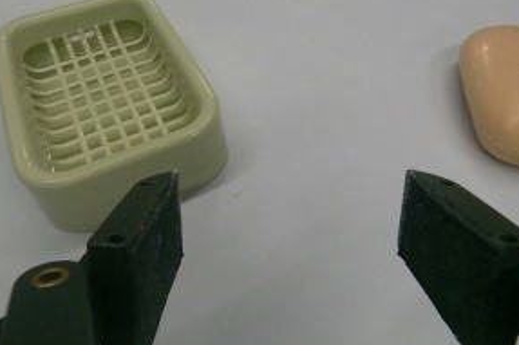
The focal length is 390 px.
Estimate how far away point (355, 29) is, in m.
0.246
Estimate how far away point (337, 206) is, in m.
0.172
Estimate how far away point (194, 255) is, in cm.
16.0
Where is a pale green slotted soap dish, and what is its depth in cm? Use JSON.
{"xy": [113, 114], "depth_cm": 18.4}
